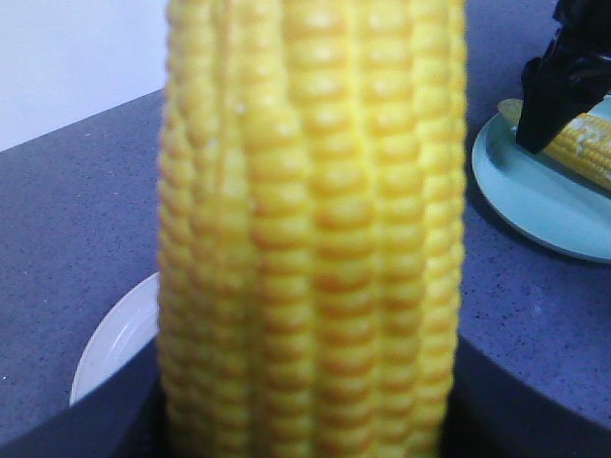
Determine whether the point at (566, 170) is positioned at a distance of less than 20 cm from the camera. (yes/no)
No.
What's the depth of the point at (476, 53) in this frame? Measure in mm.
The point at (476, 53) sits 591 mm from the camera.
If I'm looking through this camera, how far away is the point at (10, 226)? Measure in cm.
The distance between the lens and the point at (10, 226) is 49 cm.
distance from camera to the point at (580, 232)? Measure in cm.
Looking through the camera, the point at (580, 232) is about 40 cm away.
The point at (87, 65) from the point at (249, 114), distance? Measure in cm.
Taking depth into account, the point at (87, 65) and the point at (249, 114) are 59 cm apart.
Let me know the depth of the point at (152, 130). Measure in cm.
The point at (152, 130) has a depth from the camera of 56 cm.
